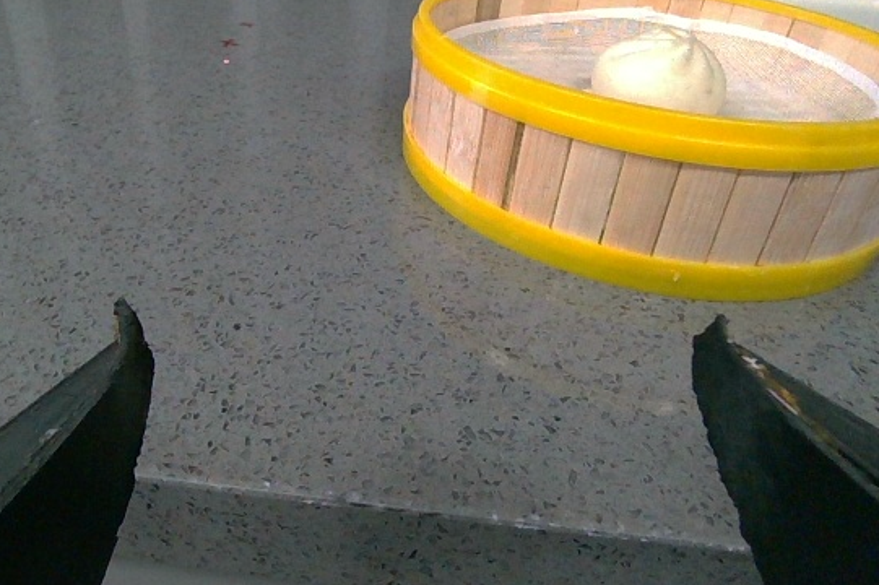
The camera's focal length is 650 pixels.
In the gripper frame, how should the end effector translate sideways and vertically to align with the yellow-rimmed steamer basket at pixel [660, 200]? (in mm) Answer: Right by 92mm, then down by 33mm
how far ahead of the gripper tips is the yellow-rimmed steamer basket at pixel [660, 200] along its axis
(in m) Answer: Roughly 0.112m
